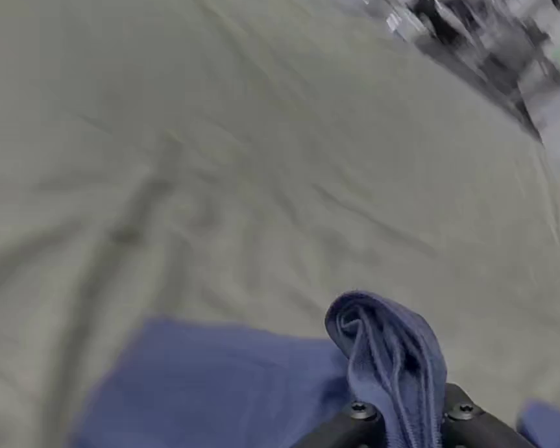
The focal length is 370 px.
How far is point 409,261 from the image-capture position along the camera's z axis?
0.302 meters

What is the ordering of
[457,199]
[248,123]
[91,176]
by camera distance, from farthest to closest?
[457,199], [248,123], [91,176]

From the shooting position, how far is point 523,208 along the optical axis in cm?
47.7

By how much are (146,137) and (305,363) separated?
0.195 m

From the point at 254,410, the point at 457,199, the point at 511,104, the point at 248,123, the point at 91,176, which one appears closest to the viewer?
the point at 254,410

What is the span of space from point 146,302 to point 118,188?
80mm

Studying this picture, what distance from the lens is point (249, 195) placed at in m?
0.279

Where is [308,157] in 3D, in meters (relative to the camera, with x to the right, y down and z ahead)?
(0.024, -0.060, 0.334)

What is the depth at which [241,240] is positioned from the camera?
0.250m

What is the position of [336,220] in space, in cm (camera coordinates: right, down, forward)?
(4.5, -0.3, 29.7)

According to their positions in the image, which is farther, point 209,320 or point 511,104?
point 511,104

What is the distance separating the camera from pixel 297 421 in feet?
0.531

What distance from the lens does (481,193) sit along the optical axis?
441 millimetres

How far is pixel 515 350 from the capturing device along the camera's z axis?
10.97 inches

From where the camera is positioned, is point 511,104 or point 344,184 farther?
point 511,104

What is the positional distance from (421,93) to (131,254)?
537 mm

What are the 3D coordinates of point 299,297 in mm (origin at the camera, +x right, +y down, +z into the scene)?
(11, 47, 237)

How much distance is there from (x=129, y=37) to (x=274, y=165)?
8.25 inches

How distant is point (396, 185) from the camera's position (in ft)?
1.199

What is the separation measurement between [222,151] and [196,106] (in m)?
0.057

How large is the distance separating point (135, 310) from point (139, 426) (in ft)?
0.206

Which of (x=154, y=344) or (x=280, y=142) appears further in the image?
(x=280, y=142)

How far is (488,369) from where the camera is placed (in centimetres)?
25.4
